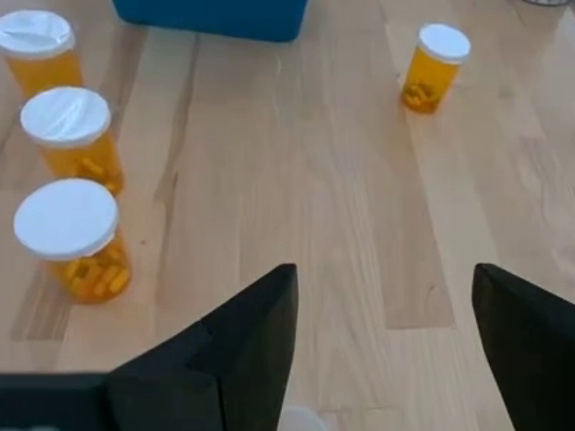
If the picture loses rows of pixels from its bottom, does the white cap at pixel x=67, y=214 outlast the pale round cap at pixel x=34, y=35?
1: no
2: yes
1
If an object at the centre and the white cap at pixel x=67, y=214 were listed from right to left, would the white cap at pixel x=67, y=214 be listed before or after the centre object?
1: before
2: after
2
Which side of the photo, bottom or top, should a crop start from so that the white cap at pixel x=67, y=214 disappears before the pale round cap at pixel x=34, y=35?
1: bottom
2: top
1
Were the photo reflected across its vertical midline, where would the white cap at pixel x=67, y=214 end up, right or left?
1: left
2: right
2
